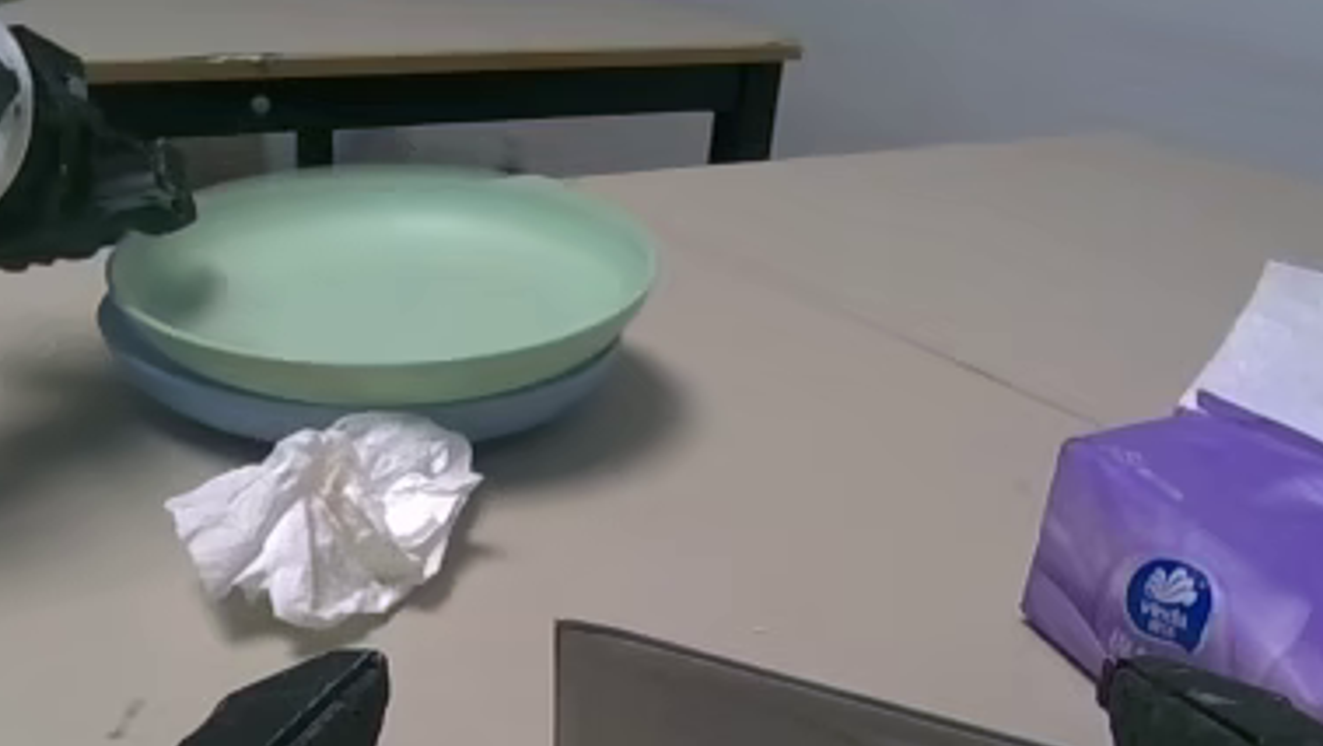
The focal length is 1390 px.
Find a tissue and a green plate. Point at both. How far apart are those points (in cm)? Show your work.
Tissue: pixel (327, 530), depth ≈ 37.0 cm
Green plate: pixel (383, 285), depth ≈ 56.7 cm
Offset in the image plane ≈ 10.8 cm
Depth offset = 56.7 - 37.0 = 19.7 cm
Total distance = sqrt(offset in the image plane^2 + depth offset^2) = sqrt(10.8^2 + 19.7^2) = 22.5 cm
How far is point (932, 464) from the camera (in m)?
0.503
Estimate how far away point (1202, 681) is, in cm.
11.3
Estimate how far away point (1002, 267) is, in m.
0.761
